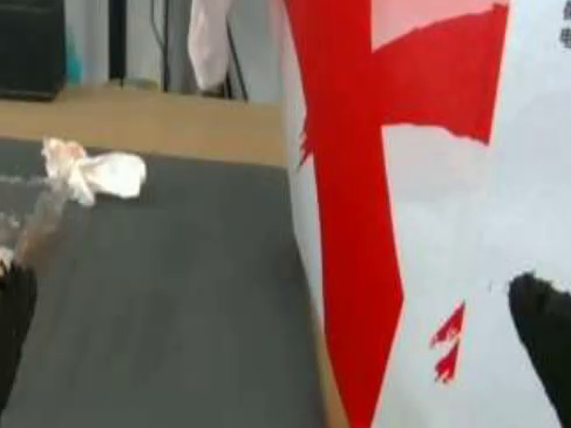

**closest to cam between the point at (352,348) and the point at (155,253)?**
point at (352,348)

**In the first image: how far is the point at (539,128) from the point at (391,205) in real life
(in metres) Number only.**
0.052

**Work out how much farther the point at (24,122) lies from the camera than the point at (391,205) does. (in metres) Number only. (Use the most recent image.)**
0.434

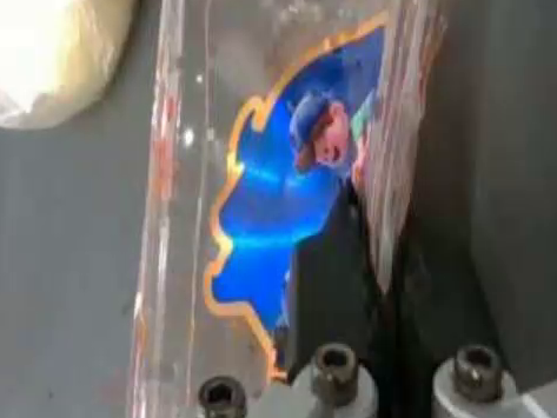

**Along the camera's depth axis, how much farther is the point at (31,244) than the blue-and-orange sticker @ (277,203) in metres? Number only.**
0.131

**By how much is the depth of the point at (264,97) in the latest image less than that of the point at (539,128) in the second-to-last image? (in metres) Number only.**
0.027

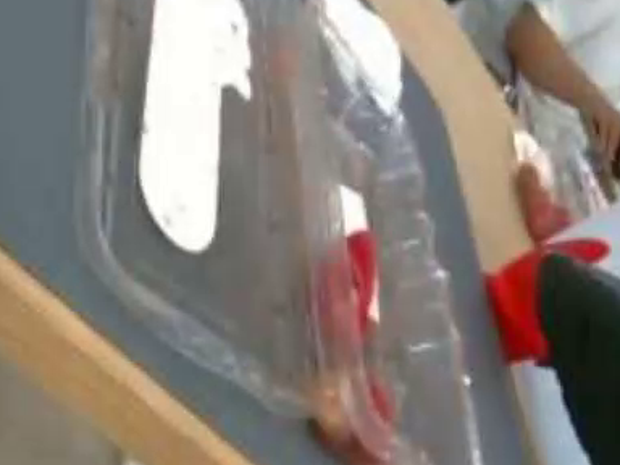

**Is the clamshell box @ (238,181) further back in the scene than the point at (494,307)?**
no

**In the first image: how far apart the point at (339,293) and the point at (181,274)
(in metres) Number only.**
0.194

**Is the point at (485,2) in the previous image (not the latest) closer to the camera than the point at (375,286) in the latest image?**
yes

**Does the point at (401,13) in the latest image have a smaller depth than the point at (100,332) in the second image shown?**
no

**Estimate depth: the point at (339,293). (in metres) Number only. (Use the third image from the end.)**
0.242

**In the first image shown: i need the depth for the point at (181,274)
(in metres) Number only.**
0.409

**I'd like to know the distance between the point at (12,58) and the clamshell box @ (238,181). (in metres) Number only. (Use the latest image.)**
0.111

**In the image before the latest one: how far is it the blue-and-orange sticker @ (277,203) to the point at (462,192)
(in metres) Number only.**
0.052

